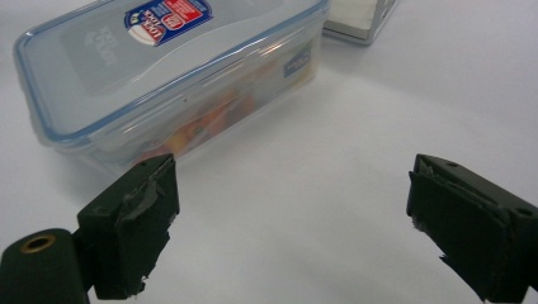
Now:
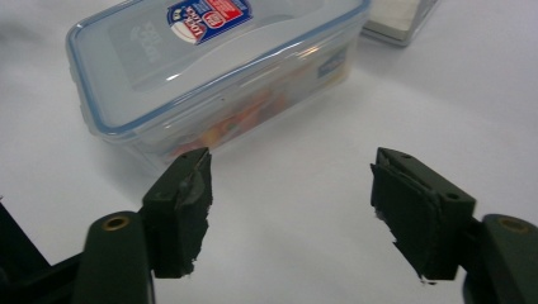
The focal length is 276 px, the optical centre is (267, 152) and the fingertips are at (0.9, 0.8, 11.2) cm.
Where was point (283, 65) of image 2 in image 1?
[247, 62]
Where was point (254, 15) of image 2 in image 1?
[214, 16]
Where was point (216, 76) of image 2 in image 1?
[176, 76]
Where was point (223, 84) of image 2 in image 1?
[185, 84]
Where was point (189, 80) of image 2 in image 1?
[148, 82]
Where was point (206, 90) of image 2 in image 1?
[166, 91]
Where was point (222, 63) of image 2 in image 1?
[183, 64]
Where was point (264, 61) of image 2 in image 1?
[227, 59]
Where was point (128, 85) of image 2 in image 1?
[82, 90]
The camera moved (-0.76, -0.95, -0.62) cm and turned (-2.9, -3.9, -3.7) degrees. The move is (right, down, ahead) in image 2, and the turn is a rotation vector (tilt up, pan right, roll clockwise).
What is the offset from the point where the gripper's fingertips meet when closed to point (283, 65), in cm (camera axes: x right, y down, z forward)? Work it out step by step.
In image 1: (247, 62)
Lens distortion: small
With the camera's turn undone = (247, 62) rotated by (2.9, 3.9, 3.7) degrees = (272, 46)
Disparity in y = 46 − 65 = -19 px
Pixels from centre = 46 − 152 = -106 px
Depth = (focal length × move down − pixels from centre × move ahead) / disparity = (276 × (-0.95) − (-106) × (-0.62)) / (-19) = (-262.2 − 65.72) / (-19) = -327.92 / (-19) = 17.3 cm
Right of the camera = (x − centre x) × depth / focal length = (283 − 267) × 17.3 / 276 = 1.0 cm
Down from the camera = (y − centre y) × depth / focal length = (65 − 152) × 17.3 / 276 = -5.5 cm
From the fingertips = (right, down, depth) − fingertips = (1.0, -5.5, 17.3) − (0.9, 0.8, 11.2) = (0.1, -6.3, 6.1) cm
Is that point where the fingertips would close? no
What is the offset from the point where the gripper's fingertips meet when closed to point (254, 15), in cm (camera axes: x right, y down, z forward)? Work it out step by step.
In image 1: (214, 16)
Lens distortion: small
With the camera's turn undone = (214, 16) rotated by (2.9, 3.9, 3.7) degrees = (242, -3)
Disparity in y = -3 − 15 = -18 px
Pixels from centre = -3 − 152 = -155 px
Depth = (focal length × move down − pixels from centre × move ahead) / disparity = (276 × (-0.95) − (-155) × (-0.62)) / (-18) = (-262.2 − 96.1) / (-18) = -358.3 / (-18) = 19.9 cm
Right of the camera = (x − centre x) × depth / focal length = (254 − 267) × 19.9 / 276 = -0.9 cm
Down from the camera = (y − centre y) × depth / focal length = (15 − 152) × 19.9 / 276 = -9.9 cm
From the fingertips = (right, down, depth) − fingertips = (-0.9, -9.9, 19.9) − (0.9, 0.8, 11.2) = (-1.8, -10.7, 8.7) cm
Is that point where the fingertips would close? no
